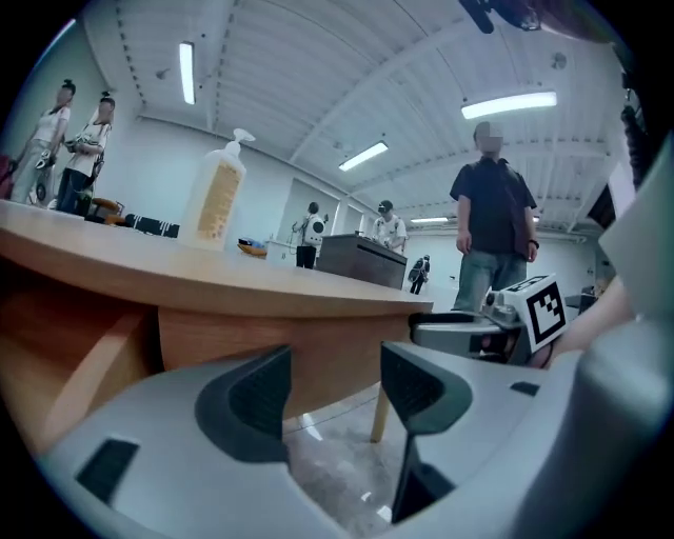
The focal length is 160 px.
### ok so the spot at (425,245) and the spot at (289,251), which one is further away from the camera in this shot
Tell me briefly.
The spot at (425,245), by depth.

### Kindly provide the distance between the spot at (372,259) and the spot at (299,184). Tell me briefly.
It's about 342cm.

### Which one's nearer, the spot at (473,191) or the spot at (432,227)? Tell me briefly.
The spot at (473,191), I think.

### What distance separates the spot at (354,225) from the camera? Tell me briefly.
It's 482cm away.

